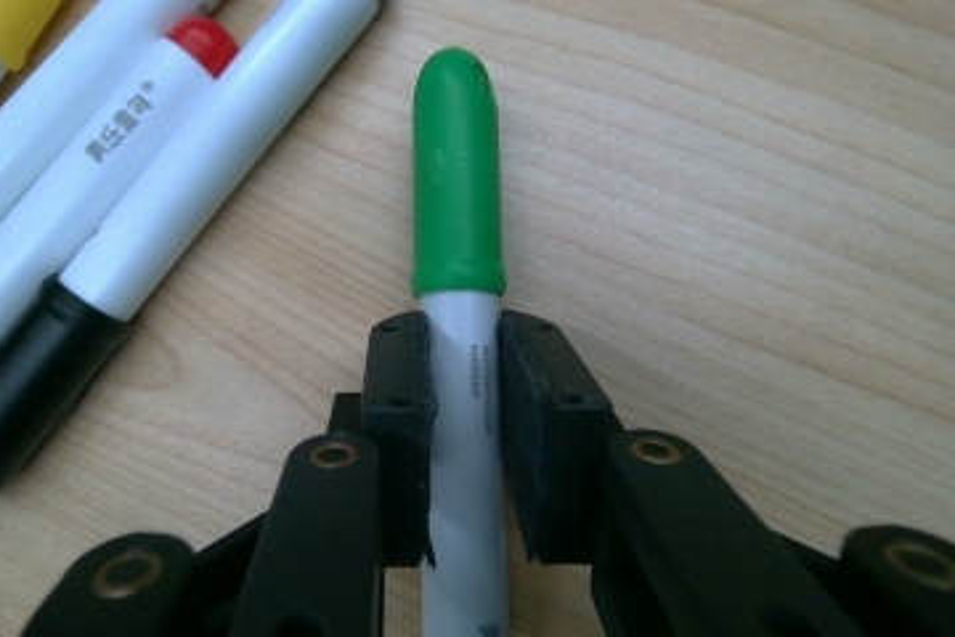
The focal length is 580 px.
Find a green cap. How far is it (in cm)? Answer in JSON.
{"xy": [457, 261], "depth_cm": 8.7}
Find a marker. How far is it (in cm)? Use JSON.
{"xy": [22, 391], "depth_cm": 10.3}
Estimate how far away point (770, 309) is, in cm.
11.2
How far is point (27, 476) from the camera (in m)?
0.114
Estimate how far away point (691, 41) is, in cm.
12.0
